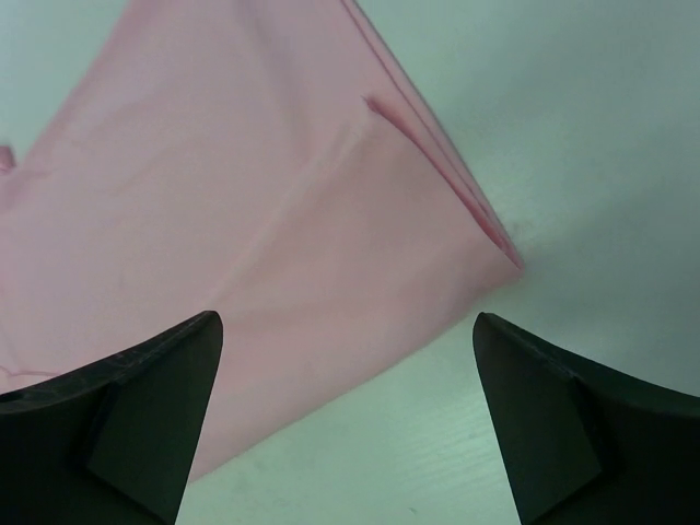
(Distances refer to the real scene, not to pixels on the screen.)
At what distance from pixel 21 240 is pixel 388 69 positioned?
0.426m

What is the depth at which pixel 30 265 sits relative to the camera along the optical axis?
440 millimetres

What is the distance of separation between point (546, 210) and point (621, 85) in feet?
0.206

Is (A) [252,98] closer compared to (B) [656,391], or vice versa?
(B) [656,391]

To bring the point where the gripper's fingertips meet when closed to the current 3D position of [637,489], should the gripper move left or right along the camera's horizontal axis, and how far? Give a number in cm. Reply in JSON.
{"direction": "right", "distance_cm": 4.6}

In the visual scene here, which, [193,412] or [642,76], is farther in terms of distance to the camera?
[642,76]

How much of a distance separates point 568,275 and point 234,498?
0.284m

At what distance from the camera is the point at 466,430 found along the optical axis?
0.237 meters

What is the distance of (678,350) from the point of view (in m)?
0.189

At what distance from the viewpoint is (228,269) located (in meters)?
0.310

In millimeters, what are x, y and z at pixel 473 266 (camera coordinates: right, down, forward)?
(66, 3, 228)

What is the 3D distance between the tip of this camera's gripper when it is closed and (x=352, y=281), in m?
0.114

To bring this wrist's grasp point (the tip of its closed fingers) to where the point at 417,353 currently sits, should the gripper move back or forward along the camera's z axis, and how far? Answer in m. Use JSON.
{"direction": "forward", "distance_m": 0.098}

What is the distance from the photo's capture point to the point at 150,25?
334 mm

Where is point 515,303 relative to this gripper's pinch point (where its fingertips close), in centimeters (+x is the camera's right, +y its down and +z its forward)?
(8.9, 0.3, 7.0)

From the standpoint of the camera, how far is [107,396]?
0.267 feet

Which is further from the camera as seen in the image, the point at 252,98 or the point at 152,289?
the point at 152,289

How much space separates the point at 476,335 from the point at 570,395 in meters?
0.063

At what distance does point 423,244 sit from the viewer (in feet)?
0.789

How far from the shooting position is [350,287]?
0.865 feet

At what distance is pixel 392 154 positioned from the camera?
0.245m

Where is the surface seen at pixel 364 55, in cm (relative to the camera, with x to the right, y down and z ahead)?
(1.0, -12.0, 24.9)

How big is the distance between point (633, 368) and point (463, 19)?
19.1 cm

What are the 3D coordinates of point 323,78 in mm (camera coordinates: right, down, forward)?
(-15, -112, 263)

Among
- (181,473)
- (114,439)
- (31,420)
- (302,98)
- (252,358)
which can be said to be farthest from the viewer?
(252,358)

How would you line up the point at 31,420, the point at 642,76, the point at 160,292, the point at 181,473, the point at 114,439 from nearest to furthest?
1. the point at 31,420
2. the point at 114,439
3. the point at 181,473
4. the point at 642,76
5. the point at 160,292

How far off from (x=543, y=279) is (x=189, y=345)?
169mm
